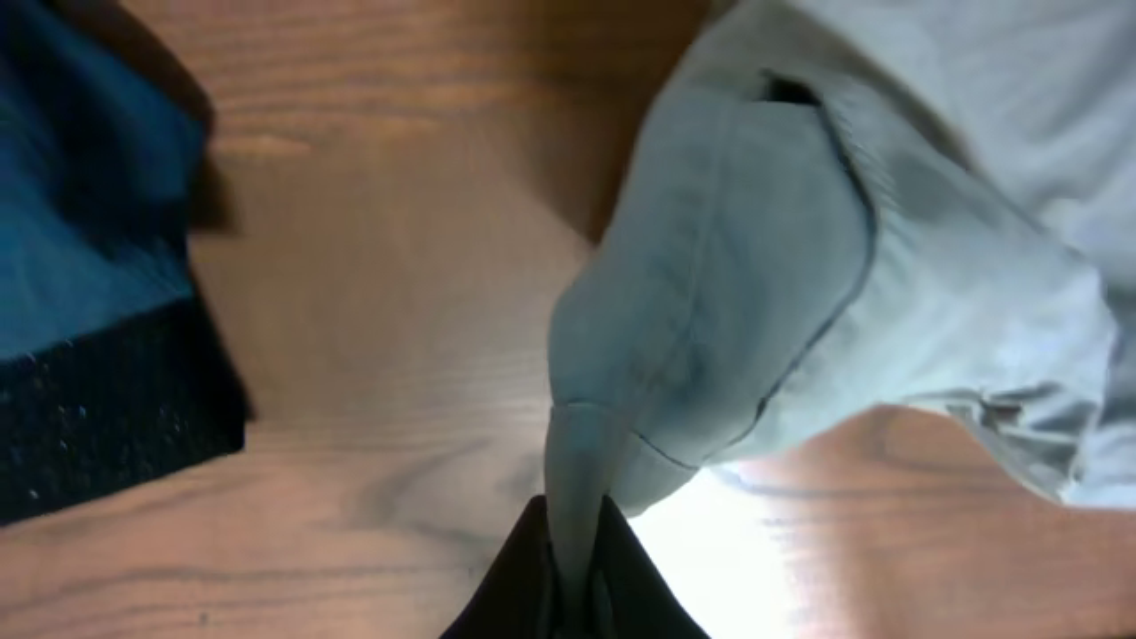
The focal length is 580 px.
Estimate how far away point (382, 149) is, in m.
0.31
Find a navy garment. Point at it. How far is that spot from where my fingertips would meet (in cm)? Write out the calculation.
Where the fingertips would meet: at (566, 524), depth ≈ 9.5 cm
Navy garment: at (125, 410), depth ≈ 29.6 cm
Forward = object depth − fingertip depth = 29.6 − 9.5 = 20.1 cm
Right of the fingertips ≈ -23.1 cm
Down from the fingertips ≈ 1.3 cm
Total distance = √(forward² + right² + down²) = √(20.1² + (-23.1)² + 1.3²) = 30.6 cm
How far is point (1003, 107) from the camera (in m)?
0.28
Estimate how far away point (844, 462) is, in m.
0.34
